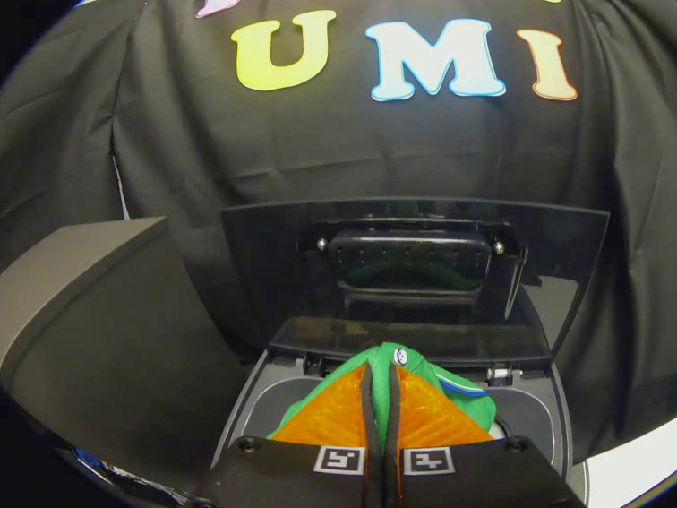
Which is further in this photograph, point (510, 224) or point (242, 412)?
point (242, 412)

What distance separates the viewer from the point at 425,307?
28.2 centimetres

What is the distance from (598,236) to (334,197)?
0.693 metres

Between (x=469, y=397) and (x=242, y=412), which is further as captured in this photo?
(x=242, y=412)

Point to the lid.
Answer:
[254, 267]

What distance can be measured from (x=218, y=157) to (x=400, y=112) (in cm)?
56.1

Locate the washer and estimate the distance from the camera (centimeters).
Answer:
(536, 415), 22.3 centimeters

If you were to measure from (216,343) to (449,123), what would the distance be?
0.764m

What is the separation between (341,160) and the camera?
2.523 feet

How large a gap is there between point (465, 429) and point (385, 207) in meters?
0.200

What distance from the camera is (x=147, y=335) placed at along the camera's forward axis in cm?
26.2

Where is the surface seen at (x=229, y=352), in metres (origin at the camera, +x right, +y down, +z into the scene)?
(-0.167, 0.165, 0.395)

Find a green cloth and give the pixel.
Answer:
[433, 376]

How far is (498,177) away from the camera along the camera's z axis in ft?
2.283

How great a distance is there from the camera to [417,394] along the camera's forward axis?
0.334 feet

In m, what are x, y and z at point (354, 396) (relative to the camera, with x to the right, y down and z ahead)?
(0.004, 0.066, 0.105)

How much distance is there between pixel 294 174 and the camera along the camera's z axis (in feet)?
2.661

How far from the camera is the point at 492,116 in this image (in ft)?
2.052

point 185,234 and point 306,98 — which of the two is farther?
point 185,234

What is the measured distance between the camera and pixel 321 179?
2.631 feet
